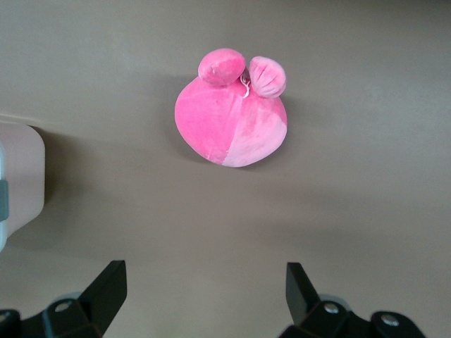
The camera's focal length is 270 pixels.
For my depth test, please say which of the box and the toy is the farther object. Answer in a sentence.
Of the two, the box and the toy, the farther is the box.

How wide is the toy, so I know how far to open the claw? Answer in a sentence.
Measured across, the toy comes to 6.9 inches.

